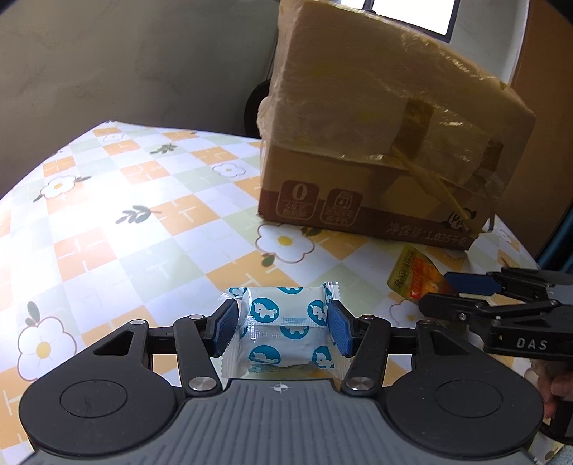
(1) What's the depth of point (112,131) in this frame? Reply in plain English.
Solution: Relative to the camera, point (112,131) sits at a depth of 41.8 cm.
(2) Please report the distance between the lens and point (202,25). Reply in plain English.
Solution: Point (202,25) sits 88.3 cm from the camera.
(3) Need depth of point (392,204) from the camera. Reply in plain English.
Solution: Seen from the camera, point (392,204) lies at a depth of 26.2 cm.
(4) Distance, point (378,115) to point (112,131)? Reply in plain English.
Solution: The direct distance between point (378,115) and point (112,131) works out to 48.5 cm.
